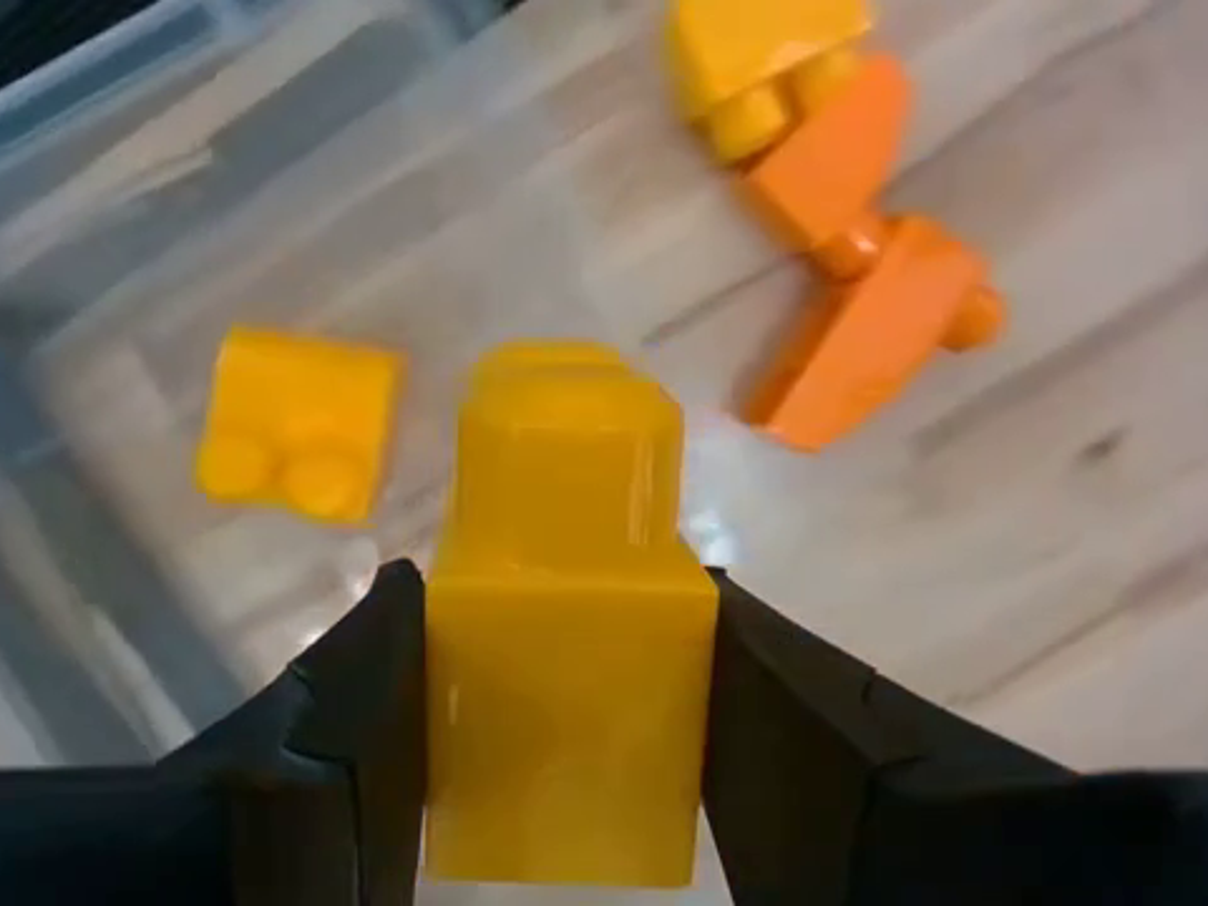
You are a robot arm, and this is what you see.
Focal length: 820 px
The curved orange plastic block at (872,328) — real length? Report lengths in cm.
Approximately 9.7 cm
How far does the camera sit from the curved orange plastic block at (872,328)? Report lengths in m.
Approximately 0.300 m
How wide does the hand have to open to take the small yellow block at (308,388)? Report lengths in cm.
Approximately 6.4 cm
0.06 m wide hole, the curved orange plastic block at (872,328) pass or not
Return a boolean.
True
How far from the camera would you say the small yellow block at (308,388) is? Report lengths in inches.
Approximately 11.6 in
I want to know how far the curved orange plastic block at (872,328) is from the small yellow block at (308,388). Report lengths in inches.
Approximately 8.2 in
